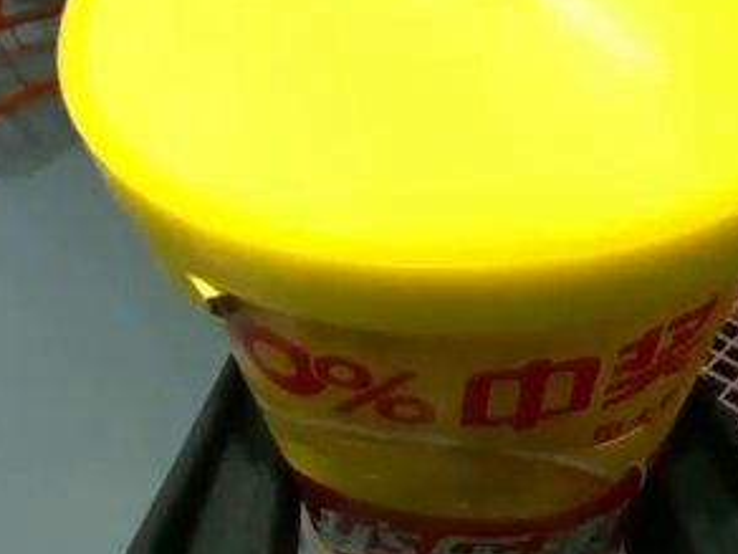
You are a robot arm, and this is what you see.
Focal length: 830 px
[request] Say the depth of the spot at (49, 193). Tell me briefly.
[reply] About 1.82 meters from the camera.
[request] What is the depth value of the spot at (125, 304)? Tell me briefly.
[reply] The depth is 1.59 meters.
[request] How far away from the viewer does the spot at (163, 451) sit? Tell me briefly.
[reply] 1.36 meters or so.
